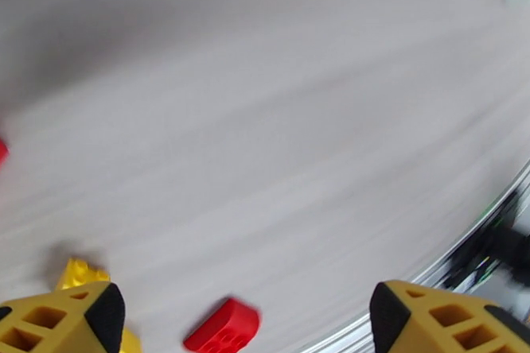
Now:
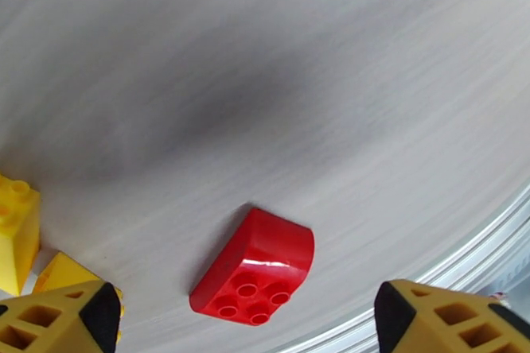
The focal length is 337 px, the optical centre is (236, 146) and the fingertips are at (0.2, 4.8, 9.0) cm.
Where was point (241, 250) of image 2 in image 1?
[227, 316]
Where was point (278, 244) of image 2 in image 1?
[245, 315]
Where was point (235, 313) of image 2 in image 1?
[216, 352]
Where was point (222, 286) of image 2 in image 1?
[212, 337]
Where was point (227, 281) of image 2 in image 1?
[216, 334]
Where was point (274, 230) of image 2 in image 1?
[243, 309]
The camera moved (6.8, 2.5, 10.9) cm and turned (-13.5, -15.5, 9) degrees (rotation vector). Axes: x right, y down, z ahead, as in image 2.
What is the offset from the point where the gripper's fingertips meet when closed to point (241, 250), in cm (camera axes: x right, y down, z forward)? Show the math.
In image 1: (227, 316)
Lens distortion: small
Corrected for the turn = (227, 316) rotated by (13.5, 15.5, -9) degrees = (337, 222)
Parallax in x = 337 - 241 = 96 px
Pixels from centre = 337 - 236 = 101 px
Depth = (focal length * move right - pixels from centre * move ahead) / parallax = (337 * 6.8 - 101 * 10.9) / 96 = (2291.6 - 1100.9) / 96 = 1190.7 / 96 = 12.4 cm
Right of the camera ~ 0.2 cm
Down from the camera ~ 4.0 cm
Offset = (right, down, depth) - fingertips = (0.2, 4.0, 12.4) - (0.2, 4.8, 9.0) = (0.0, -0.8, 3.4) cm
Between the fingers? no
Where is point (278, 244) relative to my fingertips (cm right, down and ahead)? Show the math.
In image 1: (245, 315)
Lens distortion: small
Corrected for the turn = (245, 315) rotated by (13.5, 15.5, -9) degrees = (354, 220)
Parallax in x = 354 - 278 = 76 px
Pixels from centre = 354 - 236 = 118 px
Depth = (focal length * move right - pixels from centre * move ahead) / parallax = (337 * 6.8 - 118 * 10.9) / 76 = (2291.6 - 1286.2) / 76 = 1005.4 / 76 = 13.2 cm
Right of the camera ~ 1.7 cm
Down from the camera ~ 4.0 cm
Offset = (right, down, depth) - fingertips = (1.7, 4.0, 13.2) - (0.2, 4.8, 9.0) = (1.5, -0.8, 4.2) cm
Between the fingers? no
